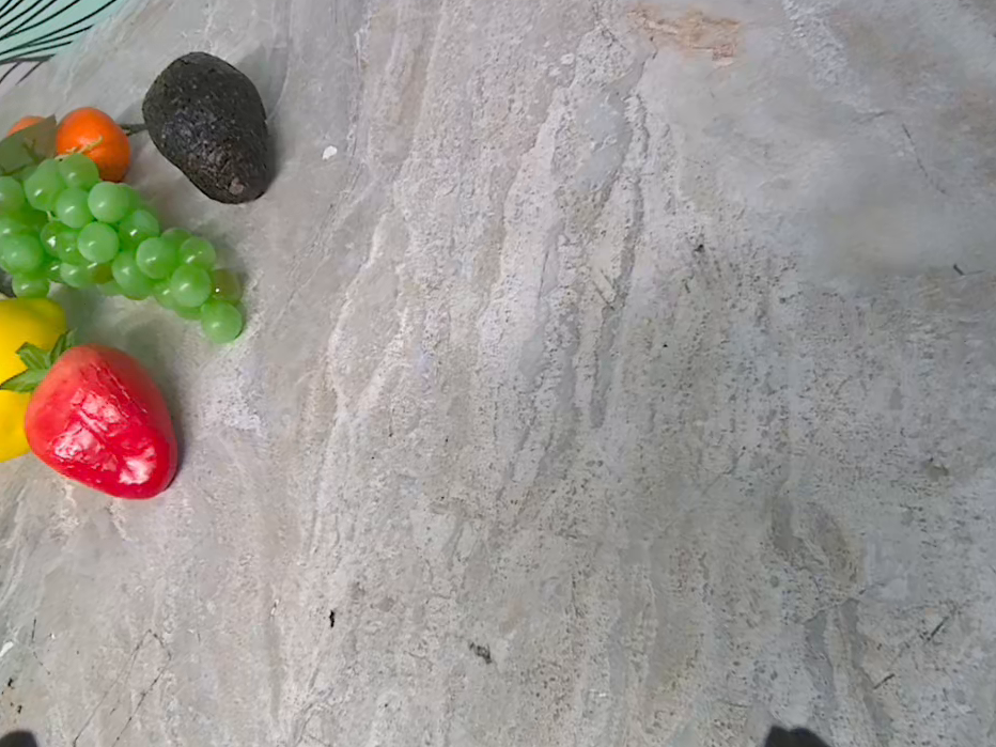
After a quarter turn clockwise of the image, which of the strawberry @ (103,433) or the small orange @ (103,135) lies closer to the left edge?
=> the strawberry
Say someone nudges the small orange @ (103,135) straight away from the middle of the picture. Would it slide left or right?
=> left
